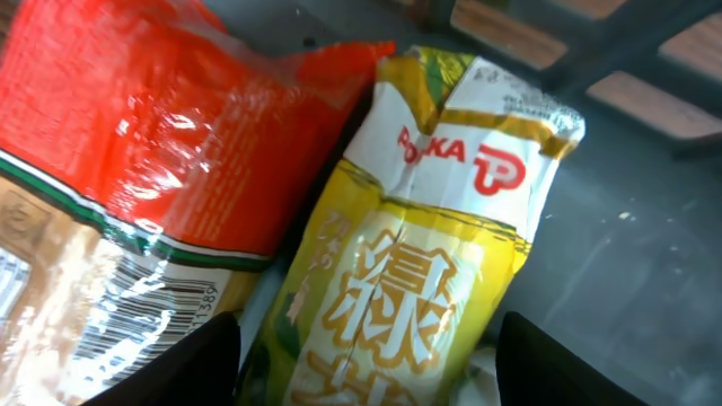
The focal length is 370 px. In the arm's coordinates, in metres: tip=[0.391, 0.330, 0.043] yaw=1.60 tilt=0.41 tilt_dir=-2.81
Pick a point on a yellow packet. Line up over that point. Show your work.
Yellow packet: pixel (417, 282)
Going straight down, the gripper lands at: (358, 333)
Offset right in the image ≈ 0.015 m
Offset up in the image ≈ 0.022 m
Image right, in the arm's axes = (cos(yaw), sin(yaw)) = (cos(1.60), sin(1.60)) = (-0.029, 1.000)
Image up, in the arm's axes = (-sin(yaw), cos(yaw)) = (-1.000, -0.029)
Move = offset right * image right + offset up * image up = 0.015 * (-0.029, 1.000) + 0.022 * (-1.000, -0.029) = (-0.022, 0.014) m
Target = tip + move = (0.391, 0.330) + (-0.022, 0.014) = (0.369, 0.344) m
Length of the move = sqrt((-0.022)^2 + 0.014^2) = 0.026 m
Lined up before moving (within 0.02 m)? 0.026 >= 0.02, so no
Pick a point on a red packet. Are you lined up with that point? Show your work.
Red packet: pixel (147, 147)
Going straight down, the gripper lands at: (358, 333)
Offset right in the image ≈ -0.046 m
Offset up in the image ≈ 0.046 m
Image right, in the arm's axes = (cos(yaw), sin(yaw)) = (cos(1.60), sin(1.60)) = (-0.029, 1.000)
Image up, in the arm's axes = (-sin(yaw), cos(yaw)) = (-1.000, -0.029)
Move = offset right * image right + offset up * image up = -0.046 * (-0.029, 1.000) + 0.046 * (-1.000, -0.029) = (-0.045, -0.047) m
Target = tip + move = (0.391, 0.330) + (-0.045, -0.047) = (0.346, 0.283) m
Length of the move = sqrt((-0.045)^2 + (-0.047)^2) = 0.065 m
Lined up (within 0.02 m)? 0.065 >= 0.02, so no
